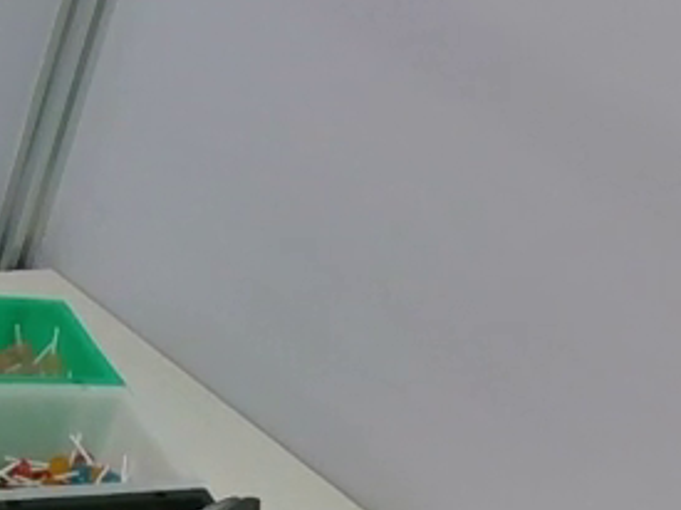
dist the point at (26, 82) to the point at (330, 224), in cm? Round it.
about 33cm
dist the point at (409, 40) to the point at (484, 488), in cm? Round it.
about 36cm
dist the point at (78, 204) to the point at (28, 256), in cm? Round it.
about 9cm
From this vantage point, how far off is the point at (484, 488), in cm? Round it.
about 84cm
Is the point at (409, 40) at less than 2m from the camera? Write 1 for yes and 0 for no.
1
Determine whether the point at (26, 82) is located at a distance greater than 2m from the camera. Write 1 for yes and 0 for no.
0
